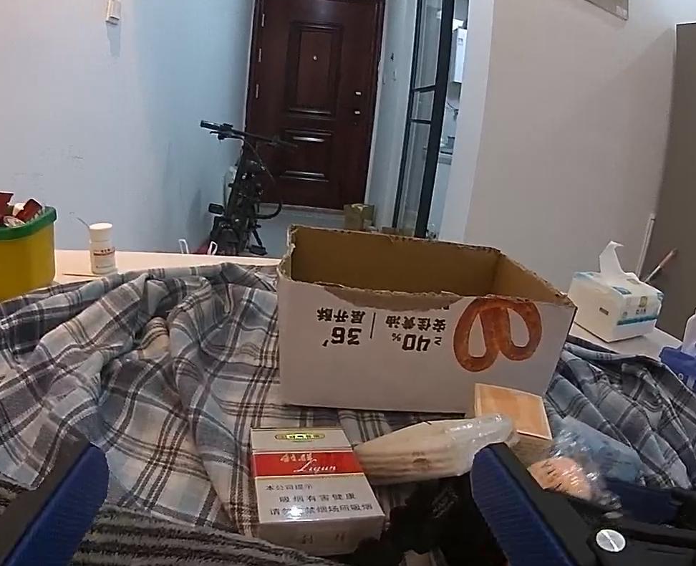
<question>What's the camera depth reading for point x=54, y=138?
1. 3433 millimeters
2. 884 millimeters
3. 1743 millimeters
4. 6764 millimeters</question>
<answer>2</answer>
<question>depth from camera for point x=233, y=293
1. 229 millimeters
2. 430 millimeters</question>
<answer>2</answer>
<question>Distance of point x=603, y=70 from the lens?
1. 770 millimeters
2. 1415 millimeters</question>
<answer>2</answer>
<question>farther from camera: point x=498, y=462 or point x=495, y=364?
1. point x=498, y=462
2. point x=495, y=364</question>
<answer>2</answer>
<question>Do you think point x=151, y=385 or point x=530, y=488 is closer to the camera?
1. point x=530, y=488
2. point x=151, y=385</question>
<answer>1</answer>
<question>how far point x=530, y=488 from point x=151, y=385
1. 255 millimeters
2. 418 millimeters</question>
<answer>1</answer>
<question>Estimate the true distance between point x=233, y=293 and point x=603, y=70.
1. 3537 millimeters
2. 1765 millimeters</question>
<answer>2</answer>
